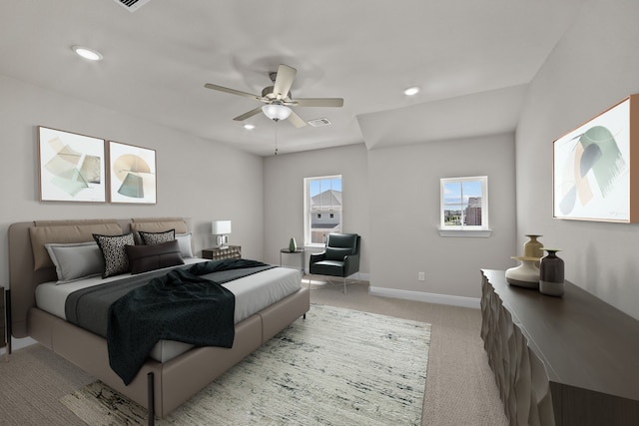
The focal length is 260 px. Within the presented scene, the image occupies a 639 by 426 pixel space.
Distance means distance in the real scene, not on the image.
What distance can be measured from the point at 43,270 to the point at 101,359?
1619 mm

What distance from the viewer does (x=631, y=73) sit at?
1.25m

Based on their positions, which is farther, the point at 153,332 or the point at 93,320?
the point at 93,320

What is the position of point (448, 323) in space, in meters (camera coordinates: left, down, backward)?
(-1.56, 1.34, -3.14)

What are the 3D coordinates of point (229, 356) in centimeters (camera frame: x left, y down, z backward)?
(70, 112, -202)

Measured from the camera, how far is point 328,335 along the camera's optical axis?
2.85 m

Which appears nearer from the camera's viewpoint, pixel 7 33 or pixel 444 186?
pixel 7 33

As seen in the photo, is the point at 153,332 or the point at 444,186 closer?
the point at 153,332

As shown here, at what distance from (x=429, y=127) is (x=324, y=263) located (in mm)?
2639

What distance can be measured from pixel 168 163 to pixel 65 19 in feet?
7.73

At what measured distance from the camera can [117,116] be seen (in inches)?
134

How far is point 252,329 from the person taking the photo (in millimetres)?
2266

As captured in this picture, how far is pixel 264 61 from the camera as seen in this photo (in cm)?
230

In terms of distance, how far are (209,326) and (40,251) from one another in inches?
85.3

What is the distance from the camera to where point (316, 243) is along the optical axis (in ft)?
18.6

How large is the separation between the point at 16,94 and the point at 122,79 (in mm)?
1055

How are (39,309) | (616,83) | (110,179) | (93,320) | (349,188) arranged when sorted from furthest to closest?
(349,188), (110,179), (39,309), (93,320), (616,83)

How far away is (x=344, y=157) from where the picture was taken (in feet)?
17.1

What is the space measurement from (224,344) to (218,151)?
3817 millimetres

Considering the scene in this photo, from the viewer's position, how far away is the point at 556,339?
1.07m

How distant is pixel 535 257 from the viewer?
1888 mm

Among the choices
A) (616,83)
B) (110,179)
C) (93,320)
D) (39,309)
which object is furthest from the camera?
(110,179)

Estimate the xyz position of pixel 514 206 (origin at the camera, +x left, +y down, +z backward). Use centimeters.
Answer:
(-264, -9, -351)
